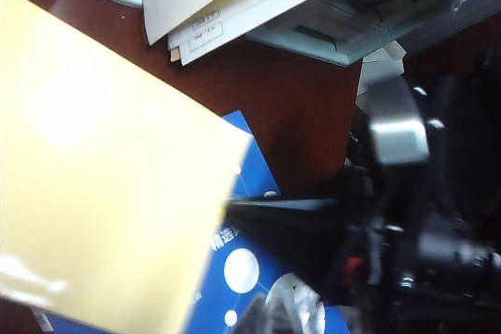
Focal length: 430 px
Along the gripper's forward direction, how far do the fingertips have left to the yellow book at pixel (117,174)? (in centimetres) 12.7 centimetres or so.
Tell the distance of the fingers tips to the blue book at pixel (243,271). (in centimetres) My estimate: 19.4 centimetres.
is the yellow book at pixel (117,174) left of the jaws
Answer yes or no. yes
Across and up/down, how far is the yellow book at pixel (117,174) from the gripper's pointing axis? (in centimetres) Move 9.3 centimetres left and 4.8 centimetres down.
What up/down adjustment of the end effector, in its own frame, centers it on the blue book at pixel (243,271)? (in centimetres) It's 13.2 centimetres down.
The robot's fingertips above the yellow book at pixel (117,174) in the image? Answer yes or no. No.
